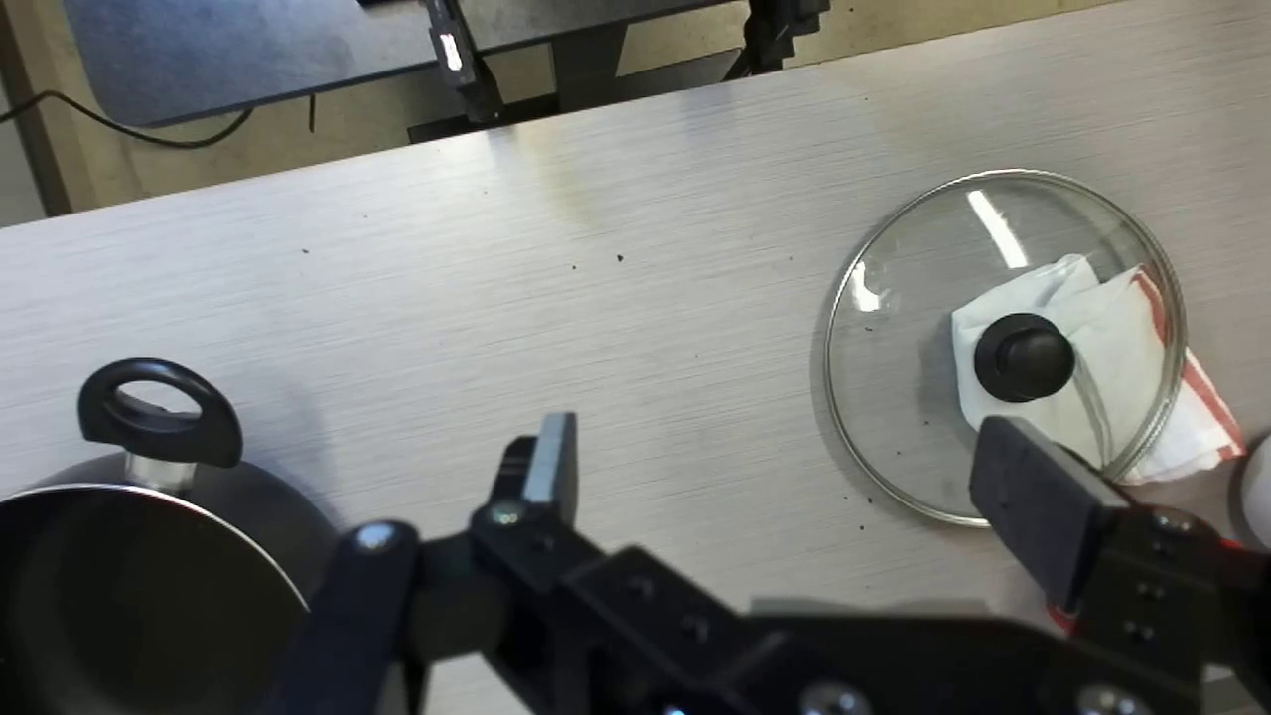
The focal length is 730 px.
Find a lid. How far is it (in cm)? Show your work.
Position in the image: (1024, 357)
Opposite edges: (829, 401), (1176, 281)
Span in pixels = √((1176 − 829)² + (401 − 281)²) = 367 px
Physical span ≈ 26.3 cm
Distance from the camera = focal length × physical span ÷ span in pixels = 730 × 26.3 ÷ 367 = 52.3 cm
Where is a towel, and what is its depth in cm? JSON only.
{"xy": [1188, 437], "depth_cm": 53.0}
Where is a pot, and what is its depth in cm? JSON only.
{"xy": [140, 597], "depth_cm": 48.5}
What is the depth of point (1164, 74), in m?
0.500
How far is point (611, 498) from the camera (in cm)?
52.7
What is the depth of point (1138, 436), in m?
0.534
